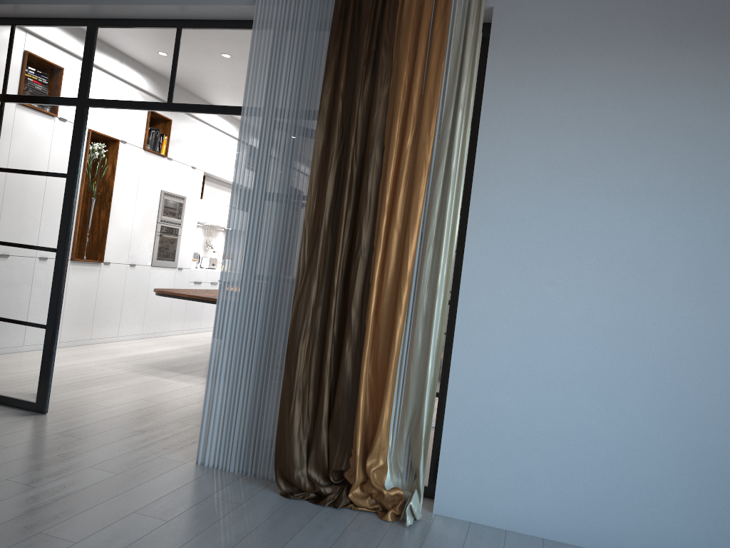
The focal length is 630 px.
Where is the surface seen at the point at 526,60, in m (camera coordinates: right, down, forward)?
(0.85, -1.03, 3.32)

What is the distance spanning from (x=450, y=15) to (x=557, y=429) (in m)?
2.23

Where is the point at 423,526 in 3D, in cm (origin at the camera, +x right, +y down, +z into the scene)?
(29, 133, 311)

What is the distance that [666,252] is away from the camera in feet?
10.1

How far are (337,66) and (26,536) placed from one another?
264 centimetres

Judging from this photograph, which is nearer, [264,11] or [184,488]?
[184,488]

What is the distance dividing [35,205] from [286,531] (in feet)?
9.59

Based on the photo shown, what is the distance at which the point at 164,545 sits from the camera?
102 inches

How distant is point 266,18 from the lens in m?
3.70

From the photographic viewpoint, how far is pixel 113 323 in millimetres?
7645

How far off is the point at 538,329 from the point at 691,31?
1649mm

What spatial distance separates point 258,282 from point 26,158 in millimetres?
2102

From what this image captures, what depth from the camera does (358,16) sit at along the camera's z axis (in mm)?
3487

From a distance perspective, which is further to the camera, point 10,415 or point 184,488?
point 10,415

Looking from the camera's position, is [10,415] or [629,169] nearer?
[629,169]

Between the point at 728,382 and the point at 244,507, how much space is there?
7.83ft

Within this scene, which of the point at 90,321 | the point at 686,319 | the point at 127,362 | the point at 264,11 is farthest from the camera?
the point at 90,321

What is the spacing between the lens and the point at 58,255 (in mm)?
4287

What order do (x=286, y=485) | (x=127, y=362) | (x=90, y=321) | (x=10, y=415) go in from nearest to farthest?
(x=286, y=485), (x=10, y=415), (x=127, y=362), (x=90, y=321)

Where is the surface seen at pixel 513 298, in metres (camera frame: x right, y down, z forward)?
(0.77, 0.21, 3.27)

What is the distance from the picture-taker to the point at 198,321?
31.4ft

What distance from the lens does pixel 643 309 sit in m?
3.10

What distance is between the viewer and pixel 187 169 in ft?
28.9
